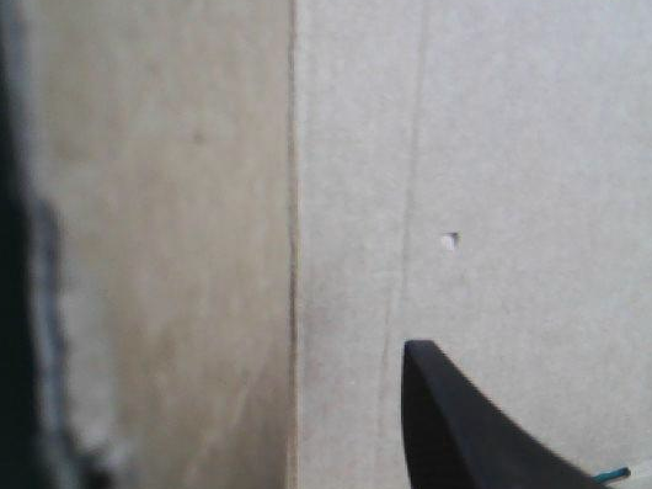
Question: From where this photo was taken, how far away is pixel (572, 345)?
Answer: Roughly 19.0 centimeters

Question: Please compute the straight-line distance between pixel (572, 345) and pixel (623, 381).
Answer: Roughly 2.8 centimeters

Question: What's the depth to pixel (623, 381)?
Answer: Roughly 20.3 centimeters

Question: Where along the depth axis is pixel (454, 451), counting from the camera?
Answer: Roughly 8.0 centimeters

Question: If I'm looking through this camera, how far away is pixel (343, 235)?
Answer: Roughly 15.1 centimeters

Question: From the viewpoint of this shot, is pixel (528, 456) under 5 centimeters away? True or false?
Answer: False

